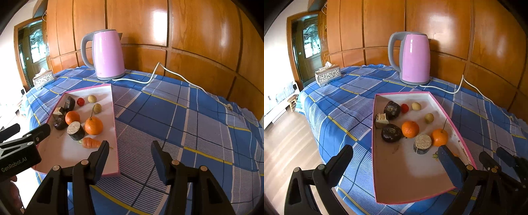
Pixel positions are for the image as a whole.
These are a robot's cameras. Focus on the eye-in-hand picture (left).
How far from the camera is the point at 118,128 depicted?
0.231m

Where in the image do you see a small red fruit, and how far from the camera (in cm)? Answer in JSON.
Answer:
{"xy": [80, 101], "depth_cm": 28.5}

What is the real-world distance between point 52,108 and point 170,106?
404 millimetres

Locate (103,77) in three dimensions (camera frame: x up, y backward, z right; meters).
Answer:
(0.173, -0.435, -0.120)

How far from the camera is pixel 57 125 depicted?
208mm

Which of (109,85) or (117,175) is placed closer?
(117,175)

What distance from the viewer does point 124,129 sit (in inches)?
9.00

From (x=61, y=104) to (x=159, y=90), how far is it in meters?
0.364

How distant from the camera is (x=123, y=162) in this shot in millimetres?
169

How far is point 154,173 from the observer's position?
0.152 m

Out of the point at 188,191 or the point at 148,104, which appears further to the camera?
the point at 148,104

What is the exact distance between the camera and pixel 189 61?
14.86 inches

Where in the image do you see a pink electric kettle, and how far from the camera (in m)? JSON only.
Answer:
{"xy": [107, 54], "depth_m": 0.371}

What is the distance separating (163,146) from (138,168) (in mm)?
71

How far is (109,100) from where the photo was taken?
1.024ft

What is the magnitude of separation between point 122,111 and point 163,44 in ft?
1.311

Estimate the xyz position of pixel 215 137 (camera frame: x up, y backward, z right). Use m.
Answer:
(-0.060, -0.203, 0.239)

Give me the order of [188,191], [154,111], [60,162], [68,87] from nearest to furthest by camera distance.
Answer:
[188,191], [60,162], [154,111], [68,87]

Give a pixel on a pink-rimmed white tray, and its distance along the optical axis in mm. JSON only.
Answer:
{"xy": [105, 92], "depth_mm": 347}

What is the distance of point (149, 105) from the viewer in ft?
0.976

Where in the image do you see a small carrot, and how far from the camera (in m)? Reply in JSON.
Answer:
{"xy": [90, 143], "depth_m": 0.175}
